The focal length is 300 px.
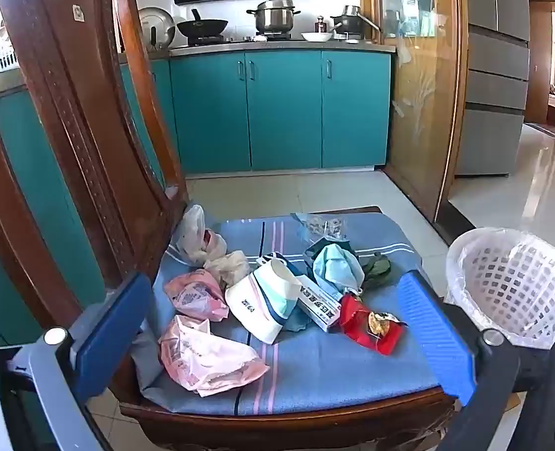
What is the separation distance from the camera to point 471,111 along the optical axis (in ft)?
4.811

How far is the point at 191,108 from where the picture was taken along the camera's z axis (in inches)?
61.70

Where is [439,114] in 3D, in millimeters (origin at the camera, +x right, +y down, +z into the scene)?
(737, -477, 1164)

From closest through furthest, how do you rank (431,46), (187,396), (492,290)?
(187,396), (492,290), (431,46)

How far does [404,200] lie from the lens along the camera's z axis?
1.554 meters

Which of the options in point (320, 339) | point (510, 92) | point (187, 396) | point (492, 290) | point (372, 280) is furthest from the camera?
point (510, 92)

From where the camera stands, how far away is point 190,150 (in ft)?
5.590

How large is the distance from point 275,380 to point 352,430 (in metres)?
0.116

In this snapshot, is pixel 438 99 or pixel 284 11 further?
pixel 284 11

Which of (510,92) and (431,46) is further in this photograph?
(510,92)

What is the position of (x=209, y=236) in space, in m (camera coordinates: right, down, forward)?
(-0.106, 0.018, 0.468)

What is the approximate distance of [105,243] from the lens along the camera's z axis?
0.961ft

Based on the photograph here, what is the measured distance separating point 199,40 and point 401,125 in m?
1.304

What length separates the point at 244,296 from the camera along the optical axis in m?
0.377

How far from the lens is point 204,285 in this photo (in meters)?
0.381

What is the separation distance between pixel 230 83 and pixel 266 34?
0.410 meters

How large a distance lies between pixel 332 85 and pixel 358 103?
0.190 meters

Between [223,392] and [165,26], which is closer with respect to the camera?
[223,392]

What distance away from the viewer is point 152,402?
27.9 centimetres

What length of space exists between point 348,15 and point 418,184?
1.205m

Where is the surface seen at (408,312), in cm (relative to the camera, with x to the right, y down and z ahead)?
(4.7, 3.2, 10.0)

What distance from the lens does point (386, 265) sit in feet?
1.430

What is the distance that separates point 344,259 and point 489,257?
0.305 metres
